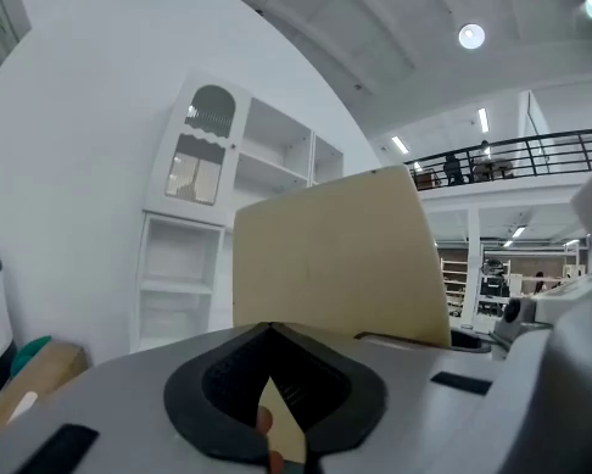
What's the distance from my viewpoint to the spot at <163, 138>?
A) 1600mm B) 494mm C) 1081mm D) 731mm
B) 494mm
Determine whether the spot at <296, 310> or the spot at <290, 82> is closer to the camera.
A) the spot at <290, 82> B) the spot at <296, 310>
B) the spot at <296, 310>
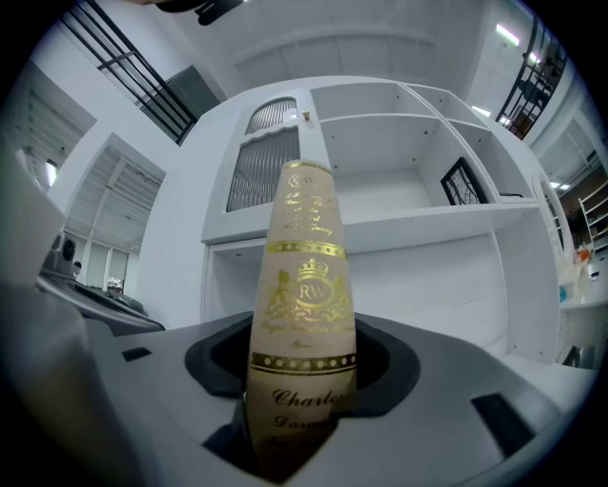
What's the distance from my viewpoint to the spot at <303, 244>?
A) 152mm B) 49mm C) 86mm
C) 86mm
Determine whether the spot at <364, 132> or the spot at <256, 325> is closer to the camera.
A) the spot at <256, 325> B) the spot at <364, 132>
A) the spot at <256, 325>
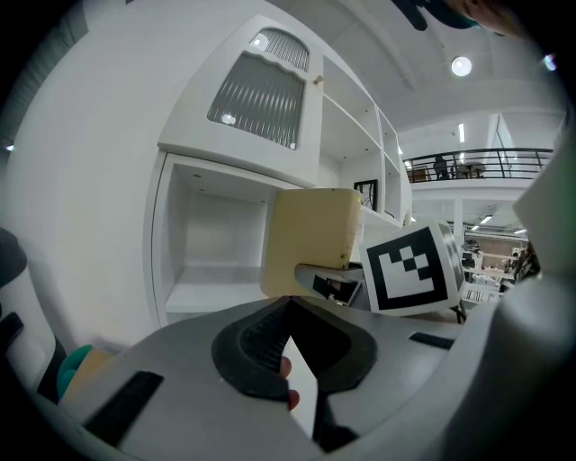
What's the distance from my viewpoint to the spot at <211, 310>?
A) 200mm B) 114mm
A) 200mm
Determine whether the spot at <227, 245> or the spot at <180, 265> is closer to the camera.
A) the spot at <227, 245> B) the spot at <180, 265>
B) the spot at <180, 265>
